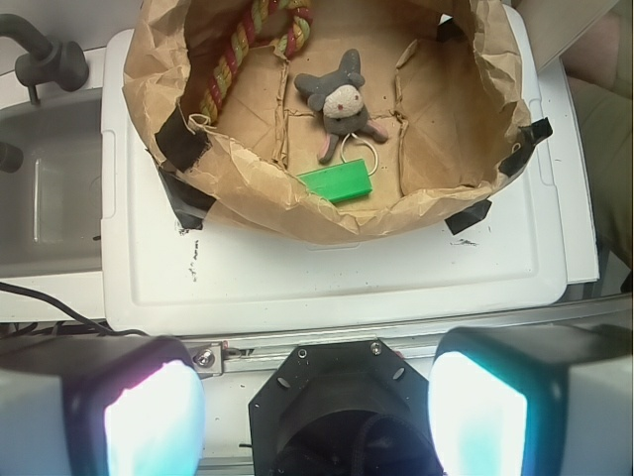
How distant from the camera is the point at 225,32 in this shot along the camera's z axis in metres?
0.279

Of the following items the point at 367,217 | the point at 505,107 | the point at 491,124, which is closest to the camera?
the point at 367,217

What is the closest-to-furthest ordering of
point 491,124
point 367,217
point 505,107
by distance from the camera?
point 367,217, point 505,107, point 491,124

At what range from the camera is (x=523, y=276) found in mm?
277

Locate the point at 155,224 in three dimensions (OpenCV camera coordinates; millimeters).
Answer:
(-130, -16, 288)

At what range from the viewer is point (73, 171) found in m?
0.344

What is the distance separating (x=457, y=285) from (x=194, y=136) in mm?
238

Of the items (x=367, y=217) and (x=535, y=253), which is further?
(x=535, y=253)

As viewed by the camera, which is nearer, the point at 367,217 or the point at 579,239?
the point at 367,217

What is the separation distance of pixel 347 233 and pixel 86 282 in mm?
258

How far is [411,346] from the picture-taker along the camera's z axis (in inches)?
10.77

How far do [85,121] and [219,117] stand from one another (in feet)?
0.522

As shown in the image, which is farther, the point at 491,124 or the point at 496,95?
the point at 491,124

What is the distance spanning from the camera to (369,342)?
0.857 ft

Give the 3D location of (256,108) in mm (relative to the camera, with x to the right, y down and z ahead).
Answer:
(-40, -120, 291)

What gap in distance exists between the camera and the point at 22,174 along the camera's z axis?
34.3 centimetres

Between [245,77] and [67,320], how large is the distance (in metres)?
0.275

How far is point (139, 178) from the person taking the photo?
0.291m

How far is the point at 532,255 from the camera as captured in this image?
0.913 ft

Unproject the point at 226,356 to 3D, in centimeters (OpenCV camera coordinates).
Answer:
(-6.4, 9.7, 27.6)

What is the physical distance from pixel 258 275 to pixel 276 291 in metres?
0.021

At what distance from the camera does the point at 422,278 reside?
0.916 feet

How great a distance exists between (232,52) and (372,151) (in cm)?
14.8
